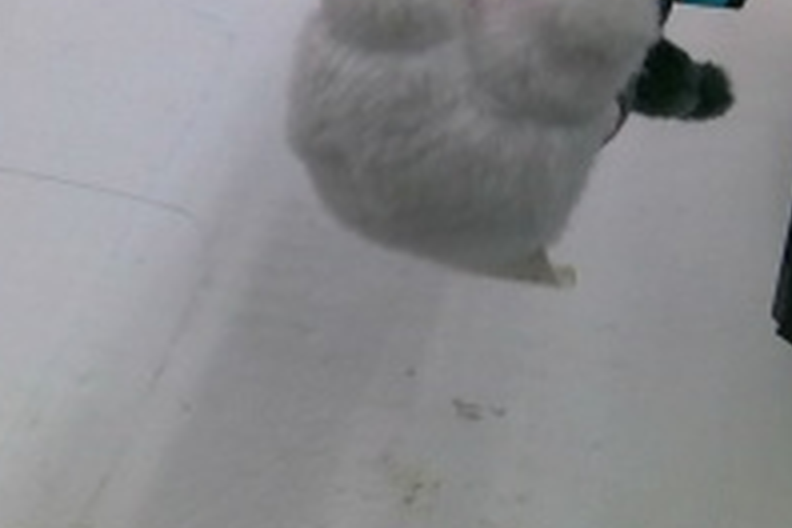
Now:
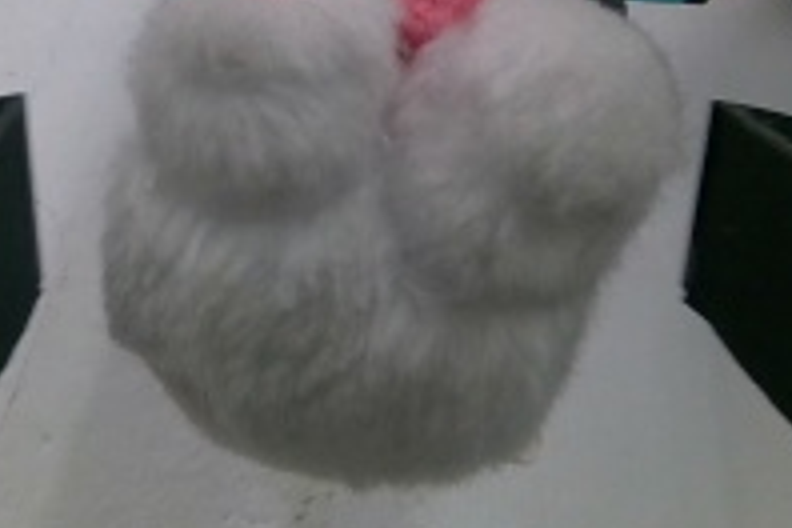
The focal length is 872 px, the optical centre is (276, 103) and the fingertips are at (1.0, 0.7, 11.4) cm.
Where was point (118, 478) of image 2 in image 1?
[247, 447]
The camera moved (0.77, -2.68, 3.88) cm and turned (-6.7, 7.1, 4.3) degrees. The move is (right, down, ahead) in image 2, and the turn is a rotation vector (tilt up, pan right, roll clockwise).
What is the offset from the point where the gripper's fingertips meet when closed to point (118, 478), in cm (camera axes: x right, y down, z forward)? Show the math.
Same point in image 1: (247, 447)
Lens distortion: small
Without the rotation = (247, 447) rotated by (6.7, -7.1, -4.3) degrees = (163, 342)
Disparity in y = 342 - 478 = -136 px
Pixels from centre = 342 - 103 = 239 px
Depth = (focal length · move down - pixels from centre · move ahead) / disparity = (872 · (-2.68) - 239 · 3.88) / (-136) = (-2336.96 - 927.32) / (-136) = -3264.28 / (-136) = 24.0 cm
Right of the camera = (x - centre x) · depth / focal length = (118 - 276) · 24.0 / 872 = -4.3 cm
Down from the camera = (y - centre y) · depth / focal length = (478 - 103) · 24.0 / 872 = 10.3 cm
Offset = (right, down, depth) - fingertips = (-4.3, 10.3, 24.0) - (1.0, 0.7, 11.4) = (-5.3, 9.6, 12.6) cm
Between the fingers? no
